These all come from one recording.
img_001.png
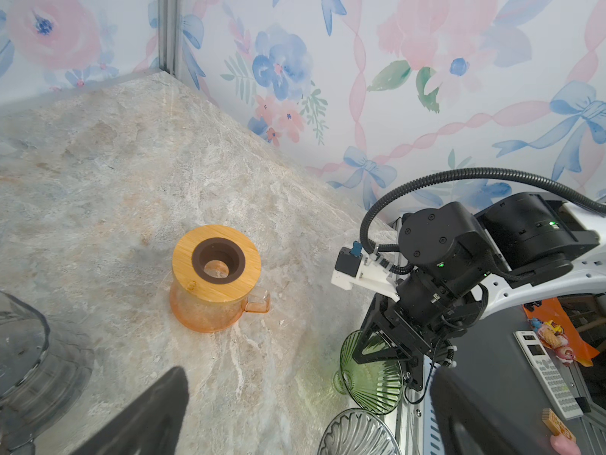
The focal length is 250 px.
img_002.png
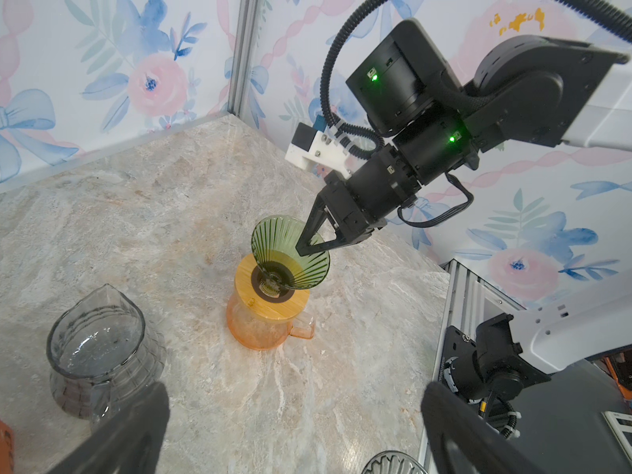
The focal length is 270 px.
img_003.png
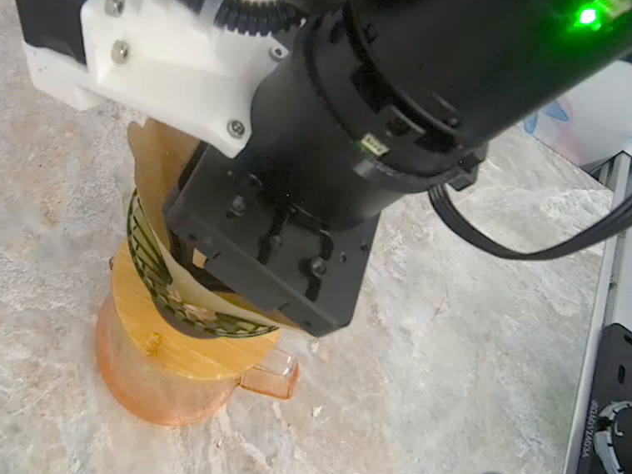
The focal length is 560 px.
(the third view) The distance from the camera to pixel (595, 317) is 56.6 cm.
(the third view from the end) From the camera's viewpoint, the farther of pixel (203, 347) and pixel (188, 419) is pixel (203, 347).
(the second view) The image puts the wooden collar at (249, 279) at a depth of 33.4 cm.
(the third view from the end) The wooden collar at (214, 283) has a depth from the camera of 28.8 cm.
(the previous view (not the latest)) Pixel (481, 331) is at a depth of 43.6 cm.
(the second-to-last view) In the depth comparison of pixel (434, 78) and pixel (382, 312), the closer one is pixel (434, 78).
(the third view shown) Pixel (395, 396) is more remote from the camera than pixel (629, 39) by 32.4 cm.
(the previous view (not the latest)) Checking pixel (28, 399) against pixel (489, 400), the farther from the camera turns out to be pixel (489, 400).
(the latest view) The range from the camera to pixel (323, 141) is 16.2 cm.
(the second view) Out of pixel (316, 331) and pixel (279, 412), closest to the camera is pixel (279, 412).
